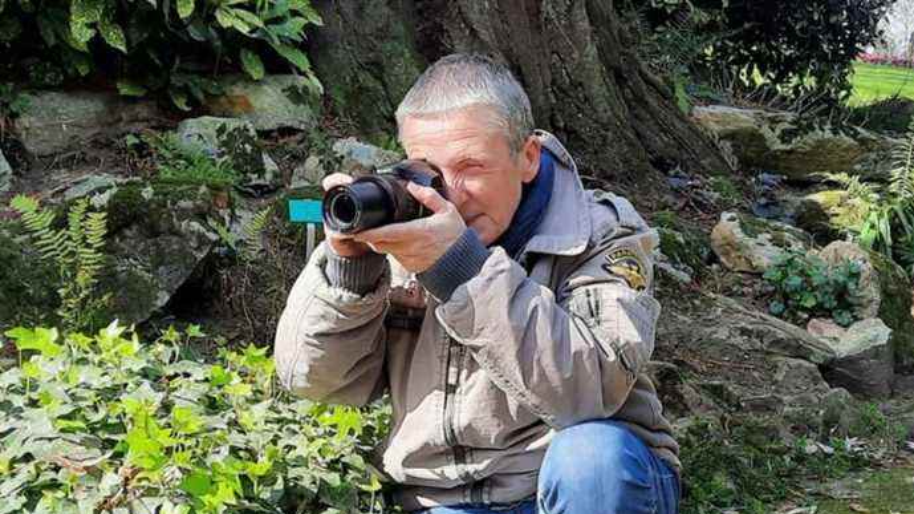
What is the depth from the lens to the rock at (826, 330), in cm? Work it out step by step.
Opposite edges: (806, 324), (845, 334)
Actual span parallel to the image plane ≈ 21.6 cm
Apparent span = √((845 − 806)² + (334 − 324)²) = 40 px
Focal length ≈ 1230 px
Depth = focal length × actual span ÷ apparent span = 1230 × 21.6 ÷ 40 = 664.2 cm
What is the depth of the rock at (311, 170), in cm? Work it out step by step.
Opposite edges: (290, 185), (320, 157)
Actual span parallel to the image plane ≈ 17.8 cm
Apparent span = √((320 − 290)² + (185 − 157)²) = 41 px
Depth = focal length × actual span ÷ apparent span = 1230 × 17.8 ÷ 41 = 534.0 cm
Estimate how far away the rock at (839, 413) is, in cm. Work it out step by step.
Opposite edges: (840, 387), (840, 434)
Actual span parallel to the image plane ≈ 20.2 cm
Apparent span = 434 − 387 = 47 px
Depth = focal length × actual span ÷ apparent span = 1230 × 20.2 ÷ 47 = 528.6 cm
